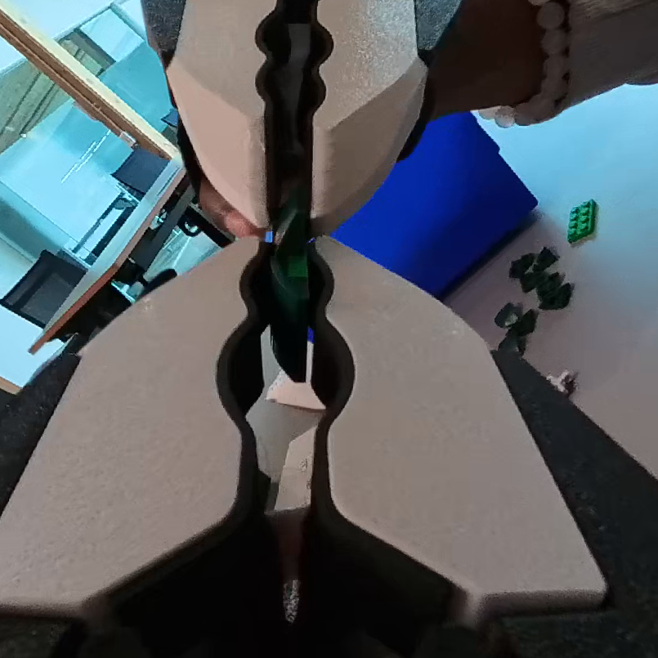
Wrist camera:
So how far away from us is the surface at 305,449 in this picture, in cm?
50.3 centimeters
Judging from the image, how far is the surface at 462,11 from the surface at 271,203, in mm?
182 millimeters
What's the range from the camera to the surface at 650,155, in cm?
42.0 centimeters
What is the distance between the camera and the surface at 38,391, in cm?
8.7 centimeters
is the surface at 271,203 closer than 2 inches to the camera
no
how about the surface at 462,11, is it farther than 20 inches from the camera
no
